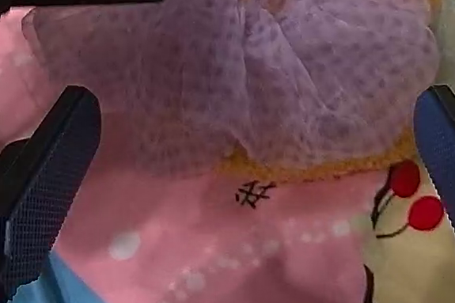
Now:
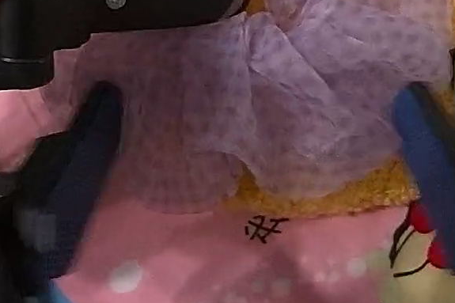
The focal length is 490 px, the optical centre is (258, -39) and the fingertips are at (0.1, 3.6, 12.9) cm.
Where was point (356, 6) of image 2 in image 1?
out of view
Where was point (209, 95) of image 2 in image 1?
[206, 75]
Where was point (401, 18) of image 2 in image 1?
[384, 2]
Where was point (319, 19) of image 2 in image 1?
[306, 0]
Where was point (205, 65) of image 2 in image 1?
[202, 46]
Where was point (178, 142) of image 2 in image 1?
[175, 117]
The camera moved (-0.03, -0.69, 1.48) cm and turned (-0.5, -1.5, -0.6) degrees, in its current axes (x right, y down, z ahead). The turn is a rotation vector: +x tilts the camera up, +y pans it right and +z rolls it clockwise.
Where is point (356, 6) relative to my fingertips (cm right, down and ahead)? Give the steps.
Match in image 1: out of view, so can't triangulate
Depth by eye ≈ 12.0 cm
Right of the camera = (x − centre x) × depth ÷ focal length = (356 − 258) × 12.0 ÷ 490 = 2.4 cm
Down from the camera = (y − centre y) × depth ÷ focal length = (6 − (-39)) × 12.0 ÷ 490 = 1.1 cm
Offset = (right, down, depth) − fingertips = (2.4, 1.1, 12.0) − (0.1, 3.6, 12.9) = (2.3, -2.5, -0.9) cm
If I closed now, would that point be between the fingertips? no
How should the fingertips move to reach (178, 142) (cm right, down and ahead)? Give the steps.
Match in image 1: (175, 117)
Lens distortion: too large to triangulate
Depth by eye ≈ 12.4 cm
Right of the camera ≈ -2.2 cm
Down from the camera ≈ 4.9 cm
Offset = (right, down, depth) − fingertips = (-2.2, 4.9, 12.4) − (0.1, 3.6, 12.9) = (-2.3, 1.3, -0.5) cm
If I closed now, would that point be between the fingertips? maybe
